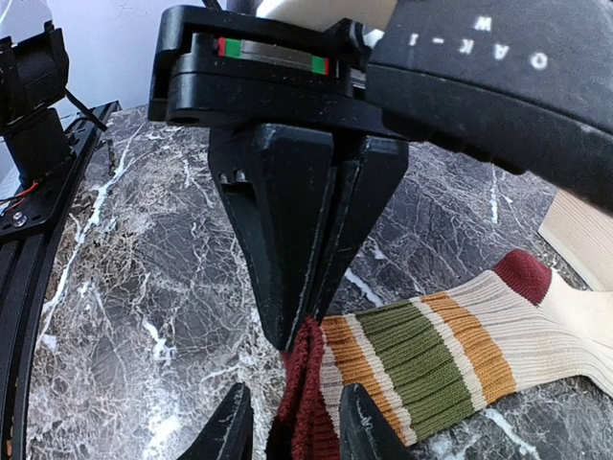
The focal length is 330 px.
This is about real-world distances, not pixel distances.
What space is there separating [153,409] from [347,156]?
0.135 metres

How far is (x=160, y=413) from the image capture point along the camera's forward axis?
125mm

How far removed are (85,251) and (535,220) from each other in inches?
13.52

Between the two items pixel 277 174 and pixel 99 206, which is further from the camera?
pixel 99 206

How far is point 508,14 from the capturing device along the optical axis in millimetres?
24

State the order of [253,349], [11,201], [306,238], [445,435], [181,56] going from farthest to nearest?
[11,201], [253,349], [445,435], [306,238], [181,56]

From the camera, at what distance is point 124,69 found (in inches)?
16.49

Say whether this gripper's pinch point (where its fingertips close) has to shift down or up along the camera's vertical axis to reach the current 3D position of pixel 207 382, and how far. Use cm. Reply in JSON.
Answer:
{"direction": "down", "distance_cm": 1.9}

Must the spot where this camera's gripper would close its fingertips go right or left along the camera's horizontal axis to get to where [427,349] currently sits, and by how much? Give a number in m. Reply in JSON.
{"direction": "right", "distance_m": 0.060}

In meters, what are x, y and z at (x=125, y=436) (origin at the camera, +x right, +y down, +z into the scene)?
(-0.077, 0.093, 0.115)

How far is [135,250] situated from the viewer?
20.1cm

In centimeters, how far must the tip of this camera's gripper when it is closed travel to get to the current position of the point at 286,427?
1.1

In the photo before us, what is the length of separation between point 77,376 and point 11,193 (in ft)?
0.806

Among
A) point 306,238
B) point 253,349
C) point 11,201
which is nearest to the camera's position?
point 306,238

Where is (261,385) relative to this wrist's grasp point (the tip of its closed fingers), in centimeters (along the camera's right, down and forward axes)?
(-1.6, 1.8, 4.4)

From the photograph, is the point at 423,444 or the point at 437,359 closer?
the point at 423,444

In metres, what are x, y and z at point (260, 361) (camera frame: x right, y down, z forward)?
(-0.018, 0.062, 0.146)

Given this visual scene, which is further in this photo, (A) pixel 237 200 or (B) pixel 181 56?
(A) pixel 237 200

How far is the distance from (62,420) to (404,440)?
6.32 inches

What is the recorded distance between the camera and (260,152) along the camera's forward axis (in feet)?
0.252

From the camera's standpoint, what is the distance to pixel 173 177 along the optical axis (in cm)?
26.5

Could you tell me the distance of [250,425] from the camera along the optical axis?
9.2 cm

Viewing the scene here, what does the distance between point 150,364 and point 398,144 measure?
0.148m

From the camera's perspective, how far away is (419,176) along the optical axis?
0.847 ft

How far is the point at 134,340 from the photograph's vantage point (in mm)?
153

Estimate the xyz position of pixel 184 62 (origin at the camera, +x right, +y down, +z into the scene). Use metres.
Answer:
(-0.026, -0.038, 0.065)

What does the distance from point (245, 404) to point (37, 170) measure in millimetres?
304
